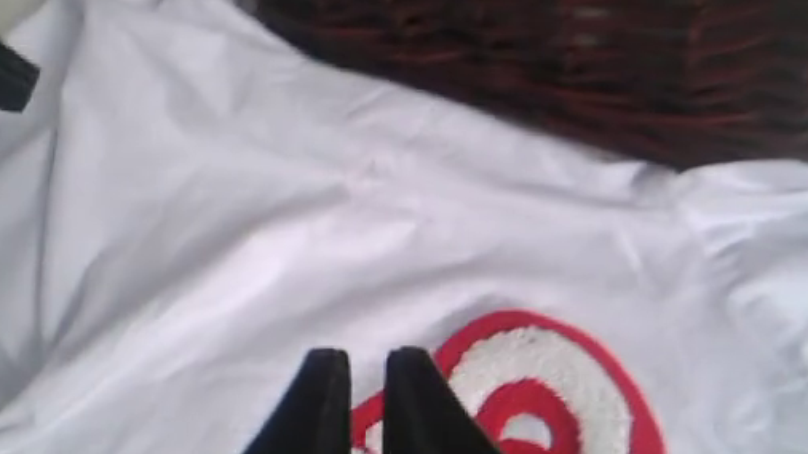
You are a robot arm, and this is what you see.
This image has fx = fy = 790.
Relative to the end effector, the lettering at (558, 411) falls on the right.
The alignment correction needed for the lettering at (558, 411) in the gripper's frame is 0.069 metres to the right and 0.097 metres down.
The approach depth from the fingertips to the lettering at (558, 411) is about 0.133 metres.
